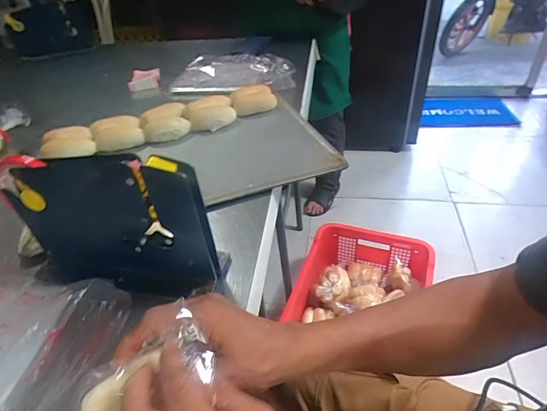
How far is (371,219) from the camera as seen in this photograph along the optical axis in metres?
1.579

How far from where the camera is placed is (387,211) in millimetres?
1568

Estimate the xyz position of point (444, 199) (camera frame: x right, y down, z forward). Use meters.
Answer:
(0.716, -0.023, 1.536)

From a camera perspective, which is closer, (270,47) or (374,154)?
(270,47)

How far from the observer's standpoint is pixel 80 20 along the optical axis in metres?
1.015

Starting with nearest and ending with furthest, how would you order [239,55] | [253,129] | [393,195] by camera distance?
[253,129] < [239,55] < [393,195]

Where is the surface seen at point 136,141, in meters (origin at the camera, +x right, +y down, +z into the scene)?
(-0.234, -0.109, 0.627)

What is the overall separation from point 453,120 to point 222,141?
5.622 ft

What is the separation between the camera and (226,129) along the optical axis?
2.149 feet

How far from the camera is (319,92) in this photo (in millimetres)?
1101

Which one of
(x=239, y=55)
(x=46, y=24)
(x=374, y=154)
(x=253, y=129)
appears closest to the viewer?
(x=253, y=129)

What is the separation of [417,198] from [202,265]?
1.364 meters

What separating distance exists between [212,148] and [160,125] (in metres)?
0.096

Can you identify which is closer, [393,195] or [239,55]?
[239,55]

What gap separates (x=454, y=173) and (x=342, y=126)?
63.3cm

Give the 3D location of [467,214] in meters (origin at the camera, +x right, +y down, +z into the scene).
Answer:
(0.796, 0.035, 1.511)

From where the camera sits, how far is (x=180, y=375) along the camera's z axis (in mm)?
237

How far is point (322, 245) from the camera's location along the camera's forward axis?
1.217 meters

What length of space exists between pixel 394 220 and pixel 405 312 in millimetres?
1298

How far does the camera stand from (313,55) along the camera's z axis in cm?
100.2

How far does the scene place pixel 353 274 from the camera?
48.33 inches

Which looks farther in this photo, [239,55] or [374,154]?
[374,154]

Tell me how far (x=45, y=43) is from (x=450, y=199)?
1.526 metres
